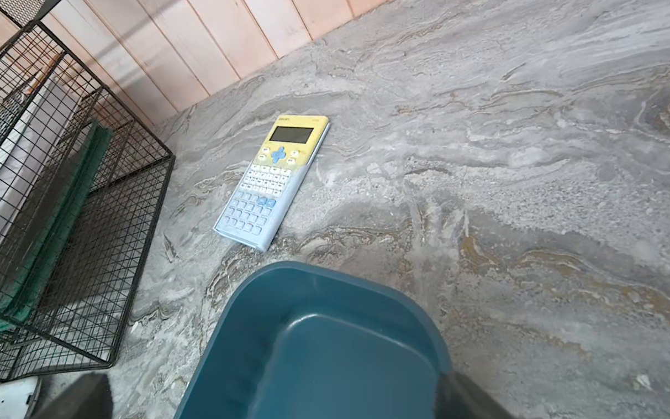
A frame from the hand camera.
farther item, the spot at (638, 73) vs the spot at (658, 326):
spot at (638, 73)
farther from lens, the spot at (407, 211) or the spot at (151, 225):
spot at (151, 225)
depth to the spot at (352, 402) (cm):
27.7
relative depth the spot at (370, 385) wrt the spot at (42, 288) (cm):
-8.1
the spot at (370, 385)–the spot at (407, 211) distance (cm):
13.5
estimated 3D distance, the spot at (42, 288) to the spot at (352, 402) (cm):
33.8
